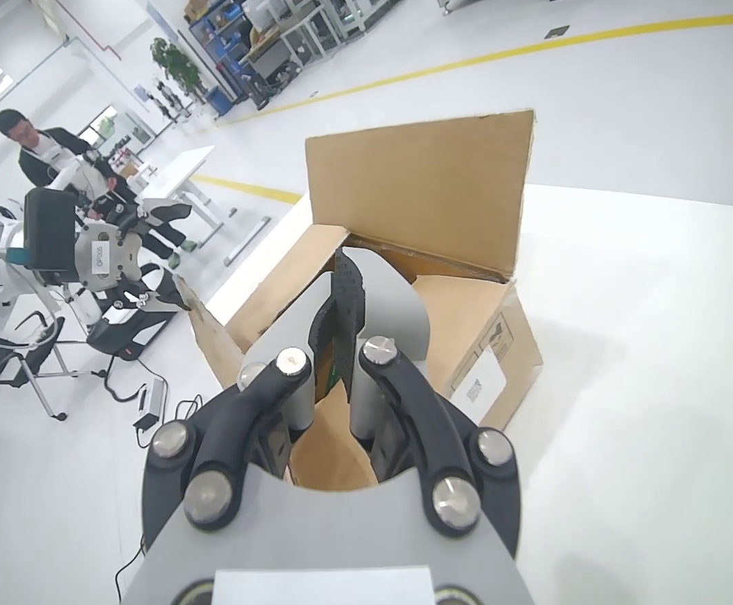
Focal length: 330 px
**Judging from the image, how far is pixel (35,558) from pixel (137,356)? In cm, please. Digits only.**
118.8

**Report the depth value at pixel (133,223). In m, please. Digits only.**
0.330

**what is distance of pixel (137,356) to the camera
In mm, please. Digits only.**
2157

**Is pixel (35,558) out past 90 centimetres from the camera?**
Yes

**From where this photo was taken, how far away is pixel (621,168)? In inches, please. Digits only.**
45.3

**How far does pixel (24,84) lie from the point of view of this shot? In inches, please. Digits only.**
159.3

